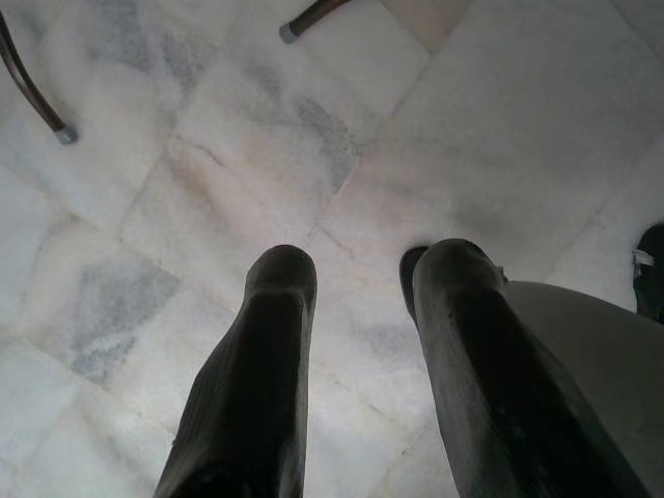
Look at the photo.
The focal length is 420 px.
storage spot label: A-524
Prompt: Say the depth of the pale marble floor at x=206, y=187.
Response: 60.8 cm

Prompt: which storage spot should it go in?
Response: it should go in spot A-524.

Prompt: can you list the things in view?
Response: there are two dark gripper fingers, a marble tiled floor, two thin metal legs with grey tips, a smooth grey curved surface and some dark shoe-like objects.

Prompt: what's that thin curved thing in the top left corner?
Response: a metal leg with a grey tip

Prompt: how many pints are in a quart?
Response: two pints

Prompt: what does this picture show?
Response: two dark gripper fingers are pointing down over a pale marble tiled floor, with a couple of metal legs near the top and dark shoe-like things to the right.

